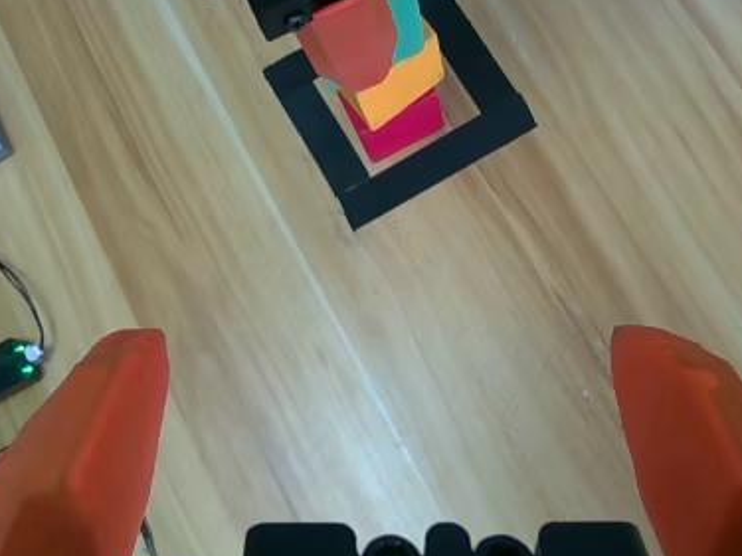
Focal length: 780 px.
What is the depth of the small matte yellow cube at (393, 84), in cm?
31.8
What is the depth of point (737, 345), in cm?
34.0
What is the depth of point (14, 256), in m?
0.41
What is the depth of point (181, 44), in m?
0.41
